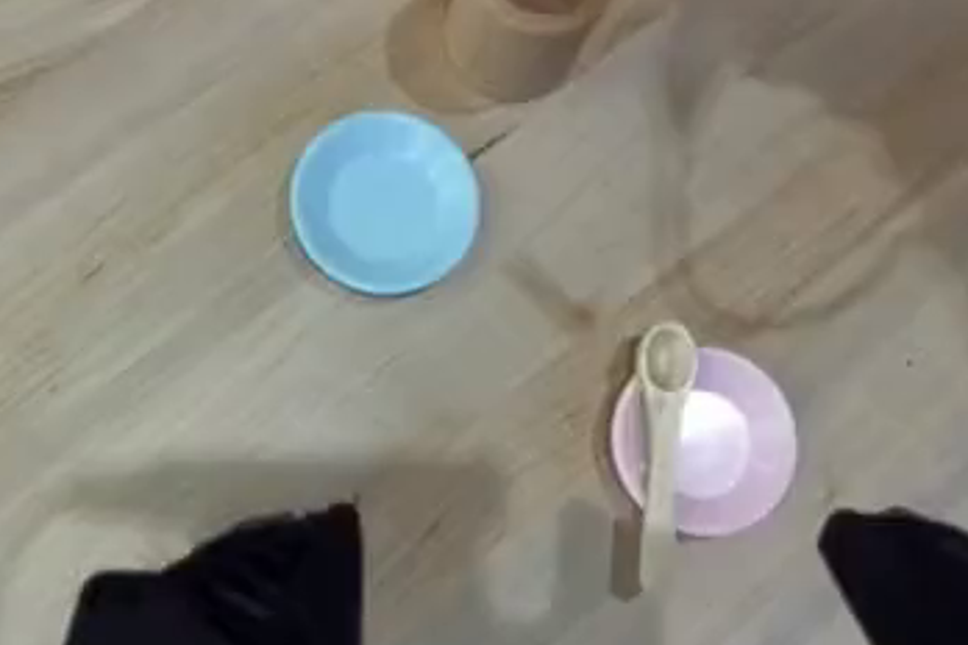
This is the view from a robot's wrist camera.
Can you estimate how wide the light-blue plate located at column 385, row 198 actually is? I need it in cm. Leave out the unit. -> 8.1
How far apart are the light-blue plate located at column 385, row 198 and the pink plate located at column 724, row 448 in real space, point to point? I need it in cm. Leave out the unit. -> 17.9
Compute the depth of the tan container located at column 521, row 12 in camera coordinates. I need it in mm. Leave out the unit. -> 387
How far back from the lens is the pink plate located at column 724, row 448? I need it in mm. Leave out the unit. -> 428
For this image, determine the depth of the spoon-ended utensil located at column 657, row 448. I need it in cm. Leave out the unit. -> 42.1
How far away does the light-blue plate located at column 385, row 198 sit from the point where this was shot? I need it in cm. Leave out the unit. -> 43.0
